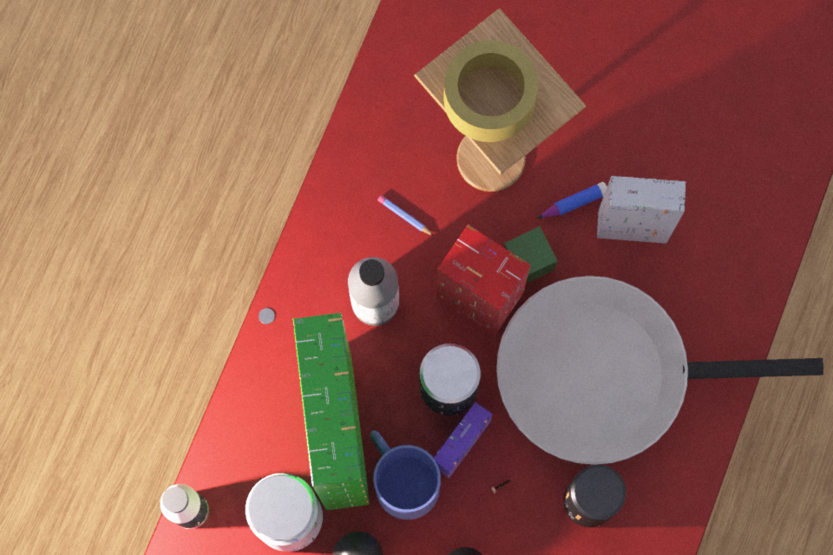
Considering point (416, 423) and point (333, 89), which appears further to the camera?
point (333, 89)

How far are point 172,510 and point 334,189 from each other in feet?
1.607

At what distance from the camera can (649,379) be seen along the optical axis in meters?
2.210

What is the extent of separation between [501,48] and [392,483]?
577 millimetres

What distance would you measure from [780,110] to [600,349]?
0.407 metres

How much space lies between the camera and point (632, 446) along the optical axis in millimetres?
2166

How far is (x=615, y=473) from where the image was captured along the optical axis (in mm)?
2067

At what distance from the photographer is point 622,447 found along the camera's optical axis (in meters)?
2.174

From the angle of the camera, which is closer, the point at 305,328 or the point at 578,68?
the point at 305,328

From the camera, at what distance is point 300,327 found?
76.33 inches

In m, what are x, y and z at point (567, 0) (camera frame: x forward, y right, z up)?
(2.330, 0.204, 0.373)

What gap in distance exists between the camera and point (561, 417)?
220.0 cm

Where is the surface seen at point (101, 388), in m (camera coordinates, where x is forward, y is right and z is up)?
(2.920, -0.532, -0.187)

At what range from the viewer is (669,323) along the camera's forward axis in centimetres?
218.8

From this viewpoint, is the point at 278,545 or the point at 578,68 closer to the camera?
the point at 278,545

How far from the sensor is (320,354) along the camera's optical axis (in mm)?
1932

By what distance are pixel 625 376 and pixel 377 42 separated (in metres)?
0.556

